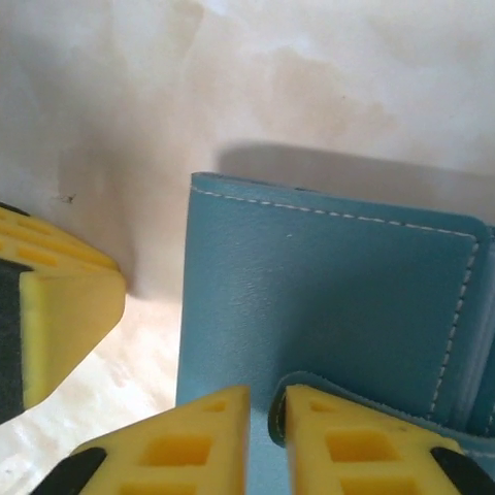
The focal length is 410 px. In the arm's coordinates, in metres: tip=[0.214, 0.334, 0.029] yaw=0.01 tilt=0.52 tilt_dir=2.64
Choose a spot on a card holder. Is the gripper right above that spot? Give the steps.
Card holder: at (401, 304)
Spot straight below the gripper: (269, 405)
Offset right in the picture ≈ 0.027 m
Offset up in the picture ≈ 0.028 m
Picture right, in the arm's axes = (cos(yaw), sin(yaw)) = (cos(0.01), sin(0.01)) = (1.000, 0.010)
Picture up, in the arm's axes = (-sin(yaw), cos(yaw)) = (-0.010, 1.000)
Move = offset right × picture right + offset up × picture up = 0.027 × (1.000, 0.010) + 0.028 × (-0.010, 1.000) = (0.027, 0.028) m
Goal = tip + move = (0.214, 0.334) + (0.027, 0.028) = (0.241, 0.362) m
Distance to move = √(0.027² + 0.028²) = 0.039 m
Lined up (within 0.02 m)? 0.039 ≥ 0.02, so no
